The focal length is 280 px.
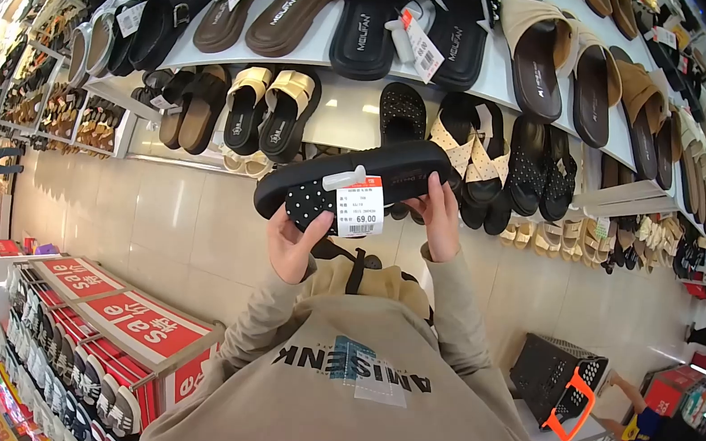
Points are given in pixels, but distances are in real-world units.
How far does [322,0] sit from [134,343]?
134.7 centimetres

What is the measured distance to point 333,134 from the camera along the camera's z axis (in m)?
0.59

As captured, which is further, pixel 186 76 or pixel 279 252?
pixel 186 76

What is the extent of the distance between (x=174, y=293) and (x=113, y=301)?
427 mm

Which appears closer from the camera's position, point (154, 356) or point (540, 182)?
point (540, 182)

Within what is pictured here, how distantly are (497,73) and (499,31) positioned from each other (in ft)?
0.24

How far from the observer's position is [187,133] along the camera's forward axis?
1.842 feet

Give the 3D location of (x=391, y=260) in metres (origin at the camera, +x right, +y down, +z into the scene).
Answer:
(0.207, 0.211, 1.454)

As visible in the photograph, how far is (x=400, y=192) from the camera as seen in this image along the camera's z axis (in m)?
0.35

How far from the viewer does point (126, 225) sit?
1517 mm

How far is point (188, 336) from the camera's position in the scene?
1.12m

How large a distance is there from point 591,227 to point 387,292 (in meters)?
0.98

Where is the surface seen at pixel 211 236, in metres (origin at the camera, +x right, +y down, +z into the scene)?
(-0.822, 0.093, 1.472)

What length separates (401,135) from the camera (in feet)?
1.75

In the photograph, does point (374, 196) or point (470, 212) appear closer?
point (374, 196)

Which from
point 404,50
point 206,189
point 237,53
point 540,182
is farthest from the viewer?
point 206,189

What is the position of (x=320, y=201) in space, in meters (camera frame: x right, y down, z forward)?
(-0.032, -0.019, 0.278)

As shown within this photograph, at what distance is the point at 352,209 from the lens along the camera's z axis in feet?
0.89

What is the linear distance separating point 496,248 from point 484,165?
99.6cm

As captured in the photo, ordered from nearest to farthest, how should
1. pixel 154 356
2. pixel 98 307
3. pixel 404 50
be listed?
pixel 404 50 → pixel 154 356 → pixel 98 307

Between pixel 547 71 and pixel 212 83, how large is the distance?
26.37 inches

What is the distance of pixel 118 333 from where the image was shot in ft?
2.74

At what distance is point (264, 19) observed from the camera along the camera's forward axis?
0.824 feet
